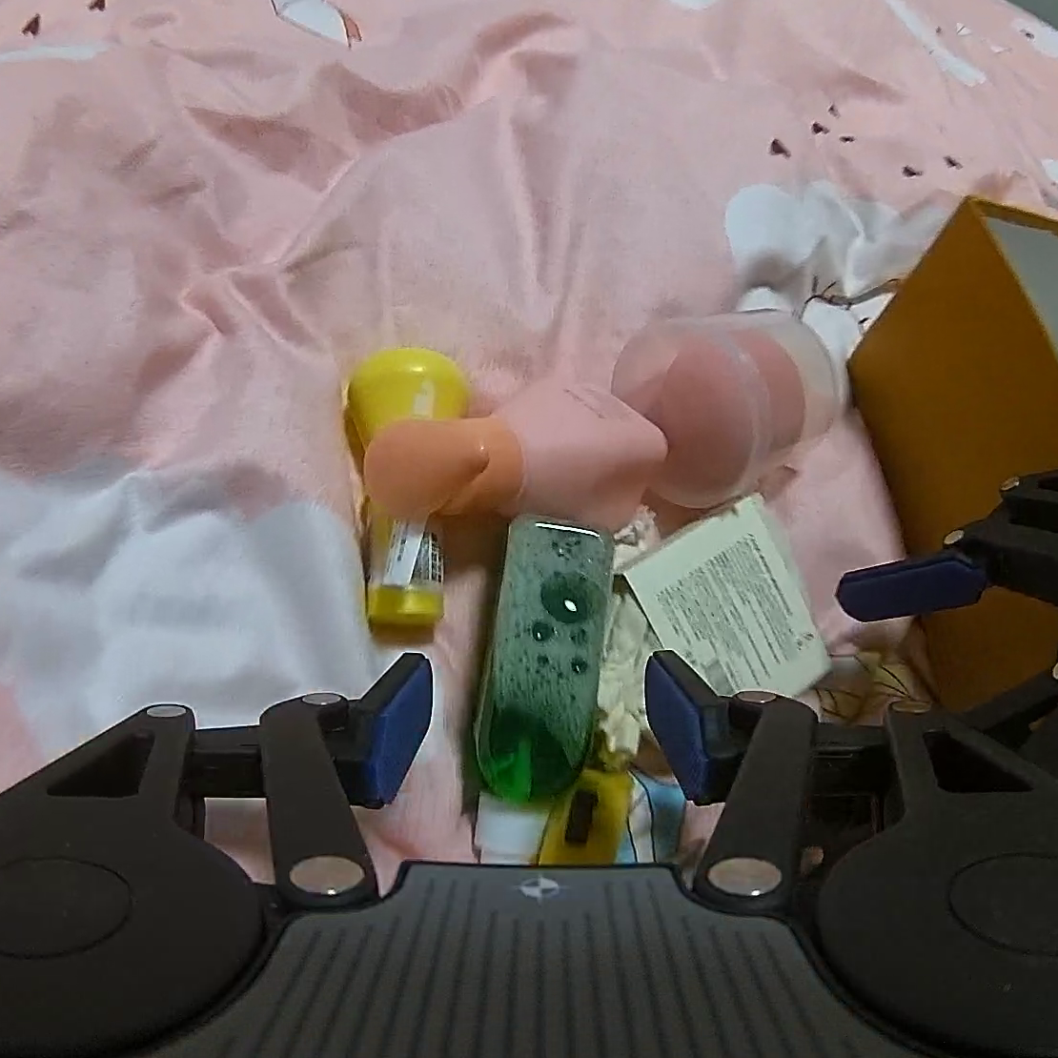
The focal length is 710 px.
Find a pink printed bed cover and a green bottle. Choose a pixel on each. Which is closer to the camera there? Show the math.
Pink printed bed cover: pixel (256, 127), depth ≈ 23.8 cm
Green bottle: pixel (537, 707), depth ≈ 18.4 cm
Compare the depths: 18.4 < 23.8
Closer: green bottle
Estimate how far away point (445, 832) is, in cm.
18.4
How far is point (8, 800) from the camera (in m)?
0.060
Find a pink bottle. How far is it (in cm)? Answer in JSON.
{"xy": [738, 389], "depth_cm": 21.7}
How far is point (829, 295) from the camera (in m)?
0.328
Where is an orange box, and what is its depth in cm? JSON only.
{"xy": [1035, 346], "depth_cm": 19.8}
